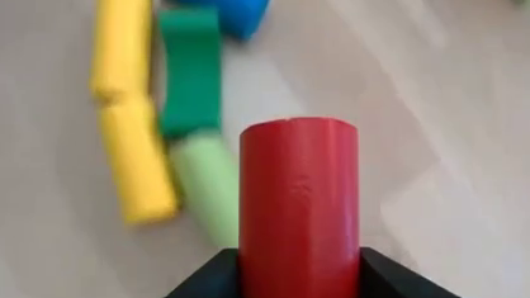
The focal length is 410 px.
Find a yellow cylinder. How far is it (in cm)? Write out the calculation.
Pixel: (147, 195)
Endpoints: (123, 101), (153, 221)
Span in the image = √((153 − 123)² + (221 − 101)²) = 124 px
Actual span ≈ 6.3 cm
Depth = focal length × actual span / span in the image = 410 × 6.3 / 124 = 20.8 cm
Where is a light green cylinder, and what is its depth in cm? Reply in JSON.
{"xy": [203, 161], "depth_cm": 20.6}
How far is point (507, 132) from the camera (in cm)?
23.0
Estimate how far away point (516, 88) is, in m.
0.231
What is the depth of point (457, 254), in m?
0.227
